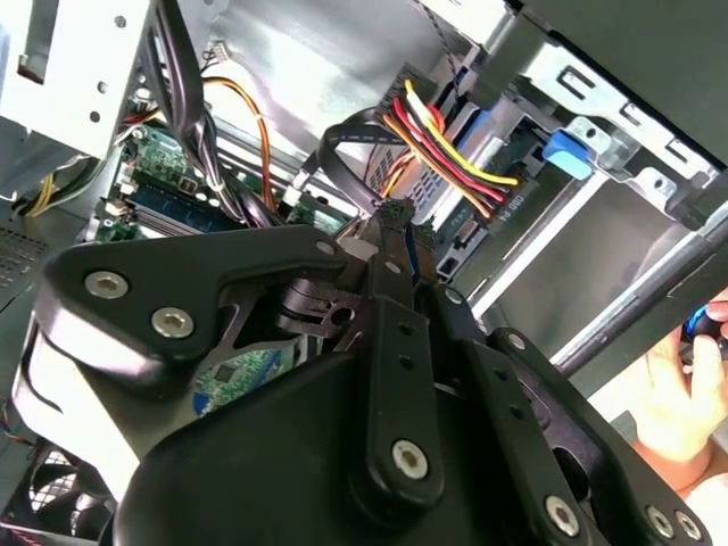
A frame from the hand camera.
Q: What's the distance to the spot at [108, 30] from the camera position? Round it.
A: 13 cm
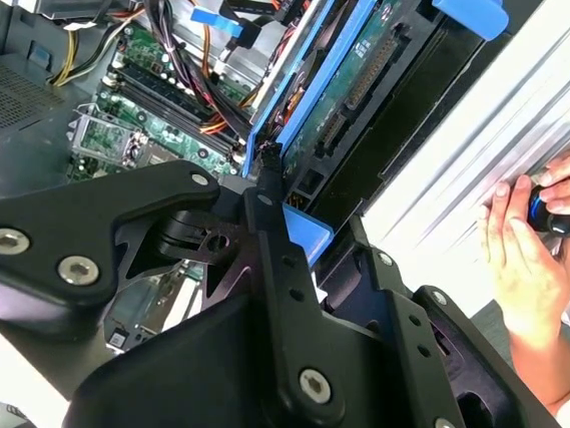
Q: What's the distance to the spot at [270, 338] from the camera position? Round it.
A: 7 cm
